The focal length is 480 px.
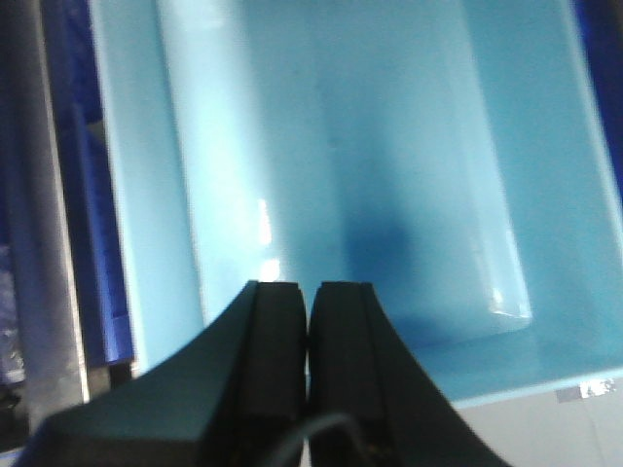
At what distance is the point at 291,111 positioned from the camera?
0.312 m

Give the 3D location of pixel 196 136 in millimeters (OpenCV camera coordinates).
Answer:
(-66, -48, 307)

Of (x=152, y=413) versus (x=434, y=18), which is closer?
(x=152, y=413)

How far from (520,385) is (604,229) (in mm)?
84

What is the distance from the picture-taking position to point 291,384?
3.18 inches

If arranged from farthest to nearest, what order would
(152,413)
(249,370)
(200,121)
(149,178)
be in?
1. (200,121)
2. (149,178)
3. (249,370)
4. (152,413)

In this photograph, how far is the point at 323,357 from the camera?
0.283ft

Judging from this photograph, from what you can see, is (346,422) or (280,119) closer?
(346,422)

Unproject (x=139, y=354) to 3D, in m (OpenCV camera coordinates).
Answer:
(-0.067, 0.059, 0.202)

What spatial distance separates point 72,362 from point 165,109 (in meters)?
0.154

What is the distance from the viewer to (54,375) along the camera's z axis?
25.3 centimetres

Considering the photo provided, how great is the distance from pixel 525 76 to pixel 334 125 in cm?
11.3

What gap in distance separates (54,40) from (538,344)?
0.329m

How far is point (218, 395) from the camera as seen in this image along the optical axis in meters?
0.068

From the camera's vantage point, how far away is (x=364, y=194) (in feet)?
0.999

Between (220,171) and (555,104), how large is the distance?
7.60 inches

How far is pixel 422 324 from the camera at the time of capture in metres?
0.294

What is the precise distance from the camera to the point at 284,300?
0.105 m

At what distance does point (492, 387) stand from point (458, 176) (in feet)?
0.454

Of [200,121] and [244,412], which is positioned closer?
[244,412]

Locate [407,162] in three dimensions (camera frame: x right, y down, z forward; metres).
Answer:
(0.069, -0.031, 0.309)

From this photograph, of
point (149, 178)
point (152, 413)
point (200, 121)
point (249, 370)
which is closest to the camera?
point (152, 413)

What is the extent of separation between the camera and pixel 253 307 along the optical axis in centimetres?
10.1
